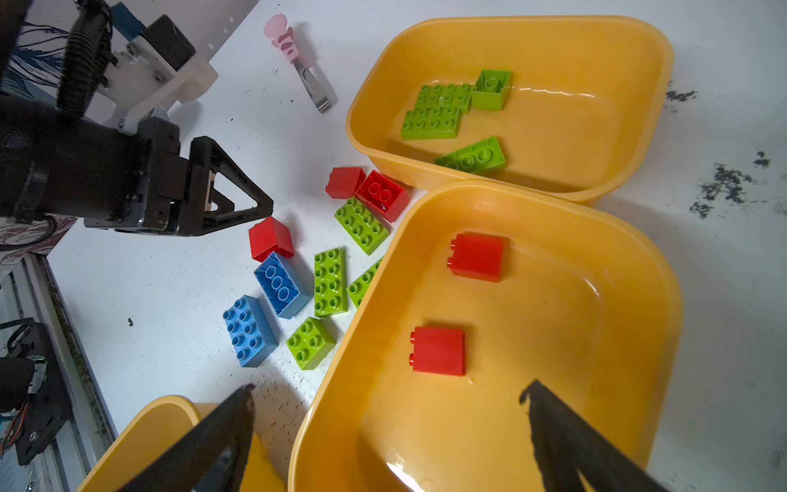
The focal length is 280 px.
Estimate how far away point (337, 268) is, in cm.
28.2
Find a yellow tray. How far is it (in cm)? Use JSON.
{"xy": [578, 320], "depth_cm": 20.5}
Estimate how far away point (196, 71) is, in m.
0.215
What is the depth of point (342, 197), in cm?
32.5
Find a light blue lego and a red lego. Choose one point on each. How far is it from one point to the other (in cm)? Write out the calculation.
Light blue lego: at (252, 337), depth ≈ 27.7 cm
Red lego: at (438, 351), depth ≈ 21.5 cm
Offset in the image plane ≈ 17.6 cm
Depth offset = 27.7 - 21.5 = 6.2 cm
Distance = √(offset in the image plane² + depth offset²) = √(17.6² + 6.2²) = 18.7 cm
